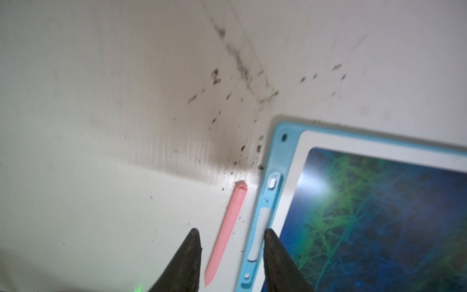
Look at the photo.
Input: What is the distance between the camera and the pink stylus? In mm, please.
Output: 117 millimeters.
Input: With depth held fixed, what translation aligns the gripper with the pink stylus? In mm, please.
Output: Right by 6 millimeters, up by 9 millimeters.
